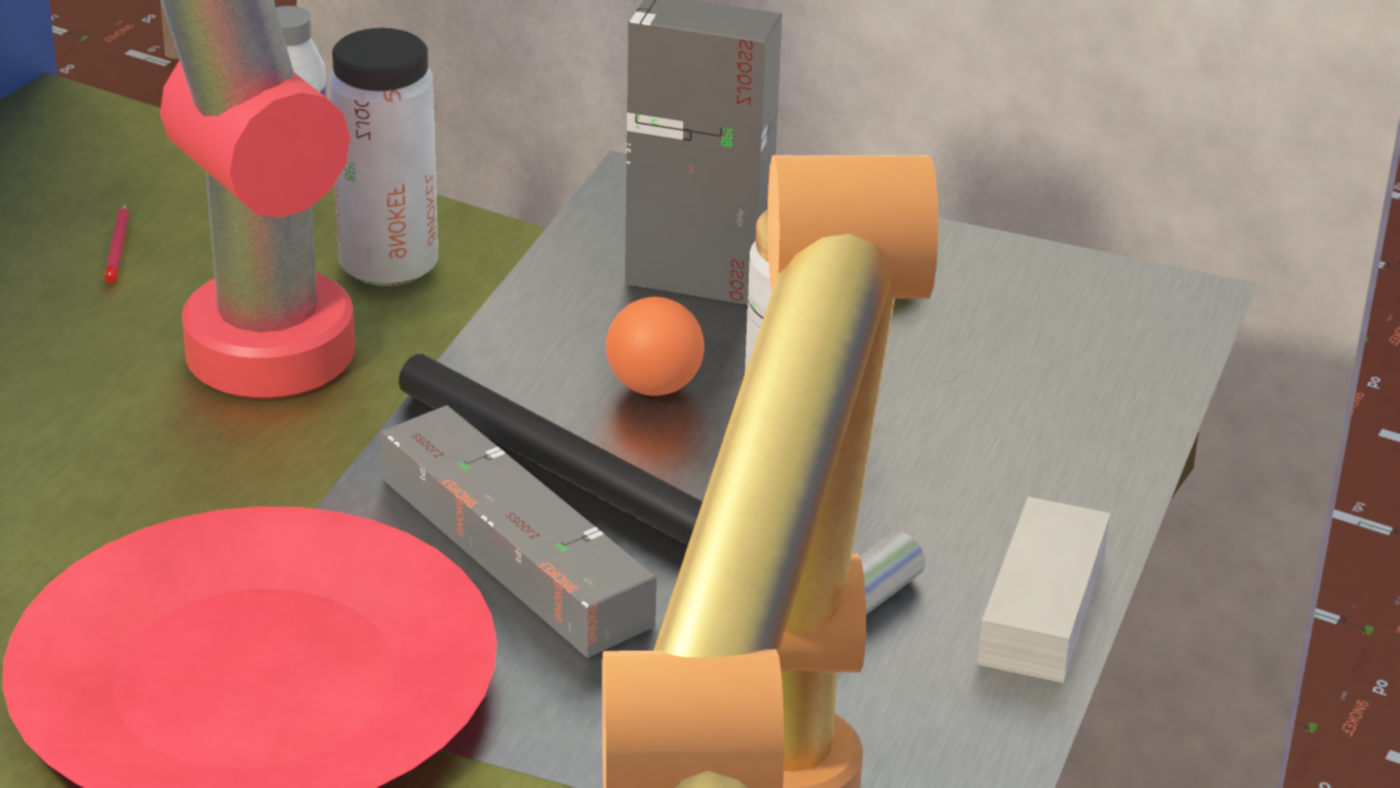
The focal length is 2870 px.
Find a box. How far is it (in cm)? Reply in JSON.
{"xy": [519, 531], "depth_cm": 150.1}
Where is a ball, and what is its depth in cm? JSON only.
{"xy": [655, 346], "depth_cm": 163.2}
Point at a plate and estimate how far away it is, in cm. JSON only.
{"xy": [250, 655], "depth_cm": 145.8}
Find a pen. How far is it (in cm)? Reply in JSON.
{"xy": [117, 245], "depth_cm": 177.9}
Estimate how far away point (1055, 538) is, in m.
1.516
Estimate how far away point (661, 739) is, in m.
0.941
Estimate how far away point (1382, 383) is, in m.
2.907
